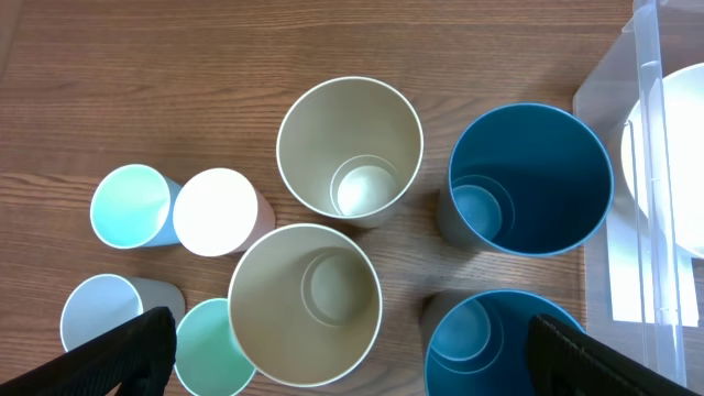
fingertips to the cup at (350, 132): 230 mm
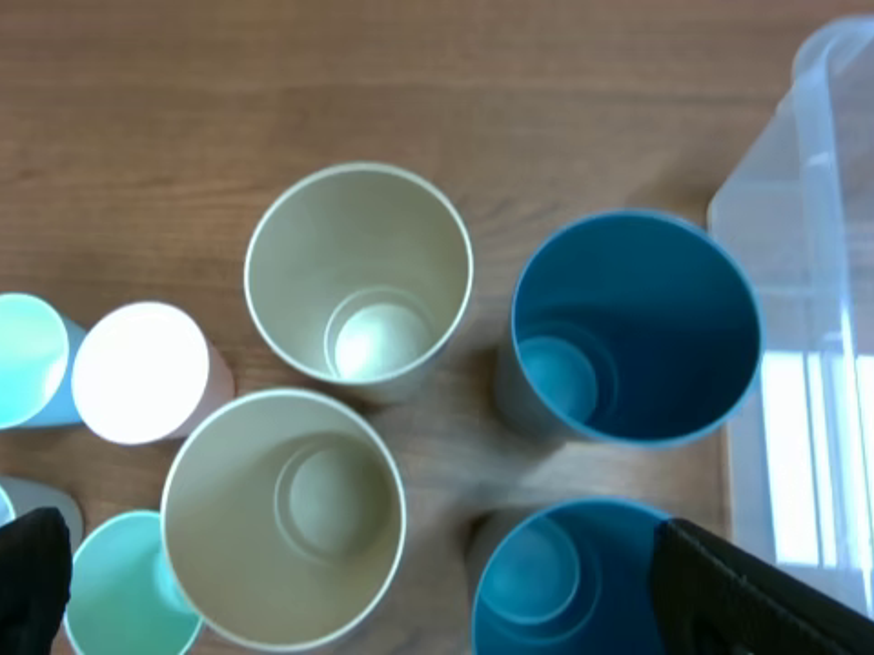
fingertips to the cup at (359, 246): 232 mm
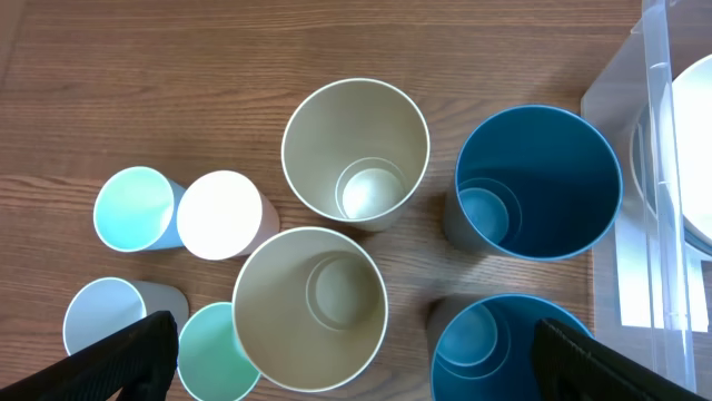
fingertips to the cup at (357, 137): 233 mm
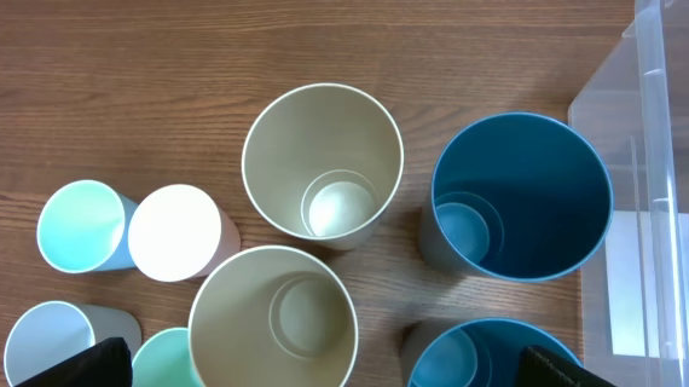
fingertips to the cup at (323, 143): 225 mm
